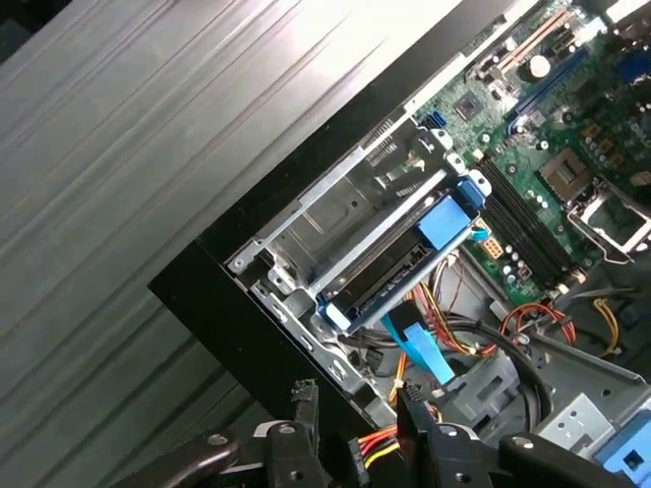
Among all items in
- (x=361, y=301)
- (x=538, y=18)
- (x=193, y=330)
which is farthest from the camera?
(x=538, y=18)

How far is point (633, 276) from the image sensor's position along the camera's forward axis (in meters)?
0.370

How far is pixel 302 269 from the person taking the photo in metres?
0.380

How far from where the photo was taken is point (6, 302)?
365mm

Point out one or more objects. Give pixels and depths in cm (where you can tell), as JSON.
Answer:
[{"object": "motherboard", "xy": [529, 194], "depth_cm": 38.2}, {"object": "disk", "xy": [392, 268], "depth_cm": 23.5}, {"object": "blue cable", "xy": [417, 351]}]

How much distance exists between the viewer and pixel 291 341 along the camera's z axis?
21.4 cm

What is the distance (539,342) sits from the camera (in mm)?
353

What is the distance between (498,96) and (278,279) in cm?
28.8

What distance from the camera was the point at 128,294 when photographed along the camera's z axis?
1.229 feet

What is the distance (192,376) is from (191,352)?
2.4 cm

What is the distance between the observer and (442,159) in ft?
0.763

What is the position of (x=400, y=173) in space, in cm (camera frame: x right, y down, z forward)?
(5.8, -5.9, 31.4)

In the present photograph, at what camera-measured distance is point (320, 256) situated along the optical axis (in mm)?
382

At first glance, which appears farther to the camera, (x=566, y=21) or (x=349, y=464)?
(x=566, y=21)

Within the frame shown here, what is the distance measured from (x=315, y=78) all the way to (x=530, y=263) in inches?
10.55

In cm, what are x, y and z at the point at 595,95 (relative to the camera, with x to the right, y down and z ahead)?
(26.1, -14.9, 38.4)

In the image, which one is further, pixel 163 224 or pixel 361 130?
pixel 163 224

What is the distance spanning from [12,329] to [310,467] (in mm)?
400
